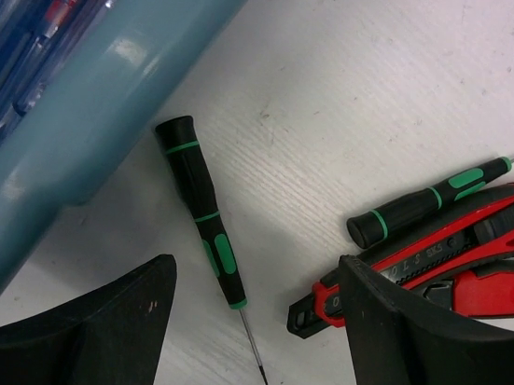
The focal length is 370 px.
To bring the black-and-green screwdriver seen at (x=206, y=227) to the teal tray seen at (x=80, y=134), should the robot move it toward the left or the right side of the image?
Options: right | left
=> left
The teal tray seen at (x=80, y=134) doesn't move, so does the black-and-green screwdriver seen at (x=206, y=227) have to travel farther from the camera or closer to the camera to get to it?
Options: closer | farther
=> closer
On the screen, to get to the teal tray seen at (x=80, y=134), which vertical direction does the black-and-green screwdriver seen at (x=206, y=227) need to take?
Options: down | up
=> up
